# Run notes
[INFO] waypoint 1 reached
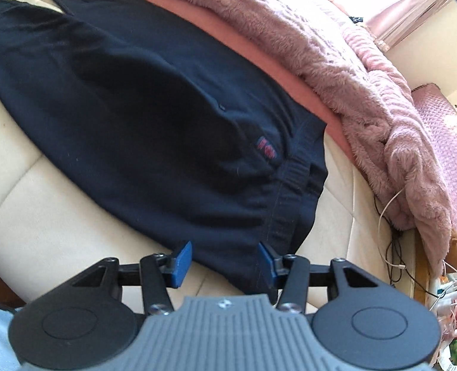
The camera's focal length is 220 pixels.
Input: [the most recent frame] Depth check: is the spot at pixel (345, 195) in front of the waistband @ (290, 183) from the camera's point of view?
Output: nope
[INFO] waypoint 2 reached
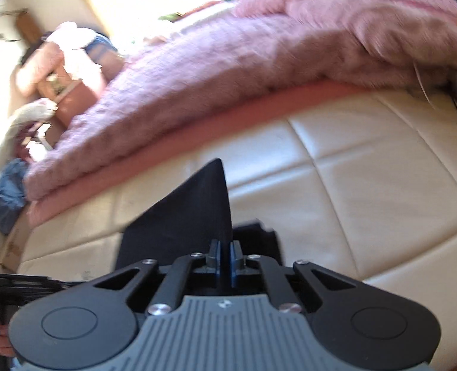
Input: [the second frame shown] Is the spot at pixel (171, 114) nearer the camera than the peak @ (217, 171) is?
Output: nope
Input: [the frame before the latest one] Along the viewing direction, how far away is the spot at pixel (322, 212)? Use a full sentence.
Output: Seen from the camera, the spot at pixel (322, 212) lies at a depth of 29.4 cm.
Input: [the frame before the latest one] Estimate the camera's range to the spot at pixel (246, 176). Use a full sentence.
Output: Measured from the camera, the spot at pixel (246, 176) is 22.7 cm away.
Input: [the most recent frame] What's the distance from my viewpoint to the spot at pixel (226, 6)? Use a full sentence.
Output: The distance from the camera to the spot at pixel (226, 6) is 160.5 cm.
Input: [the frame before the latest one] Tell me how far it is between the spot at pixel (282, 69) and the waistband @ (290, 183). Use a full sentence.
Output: The direct distance between the spot at pixel (282, 69) and the waistband @ (290, 183) works out to 30.2 cm.
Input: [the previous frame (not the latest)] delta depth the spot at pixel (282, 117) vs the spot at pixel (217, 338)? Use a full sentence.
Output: From the camera, the spot at pixel (282, 117) is more distant than the spot at pixel (217, 338) by 27.7 cm.
